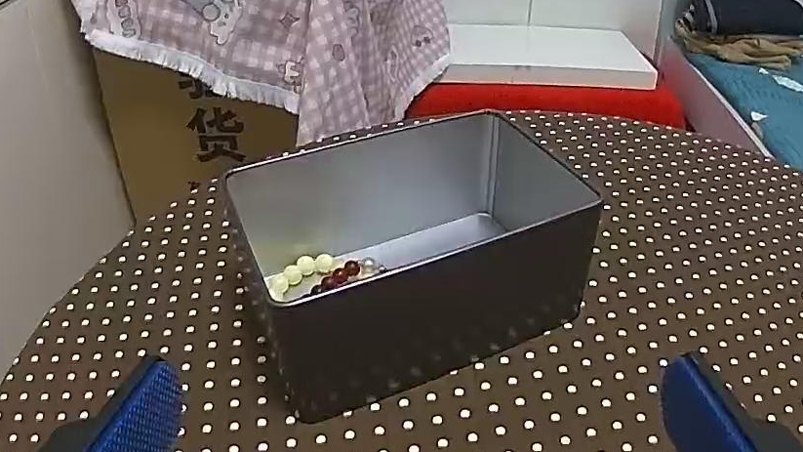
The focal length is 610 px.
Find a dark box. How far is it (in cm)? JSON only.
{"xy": [476, 222], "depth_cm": 34.0}
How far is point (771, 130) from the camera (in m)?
1.068
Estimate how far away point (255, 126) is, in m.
0.971
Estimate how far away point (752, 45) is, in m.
1.308
